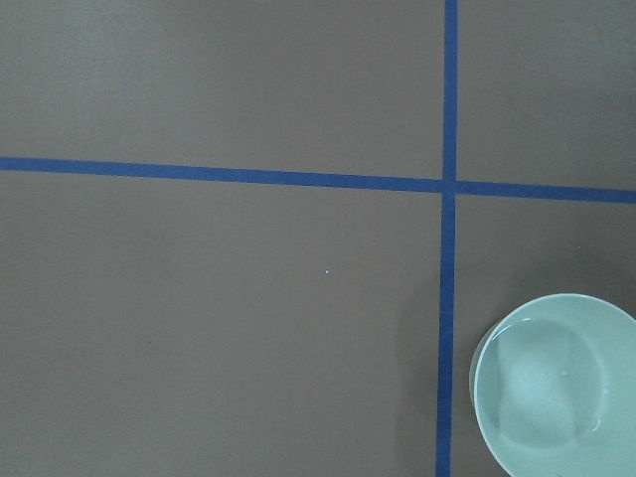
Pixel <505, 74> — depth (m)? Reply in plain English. It's roughly 0.354 m from the lens.
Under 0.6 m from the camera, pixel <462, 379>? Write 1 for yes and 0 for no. 1
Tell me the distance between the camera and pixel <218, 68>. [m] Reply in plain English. Close to 0.353 m.
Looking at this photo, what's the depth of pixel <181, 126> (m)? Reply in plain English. It's about 0.347 m away.
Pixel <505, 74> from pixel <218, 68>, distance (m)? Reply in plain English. 0.220 m
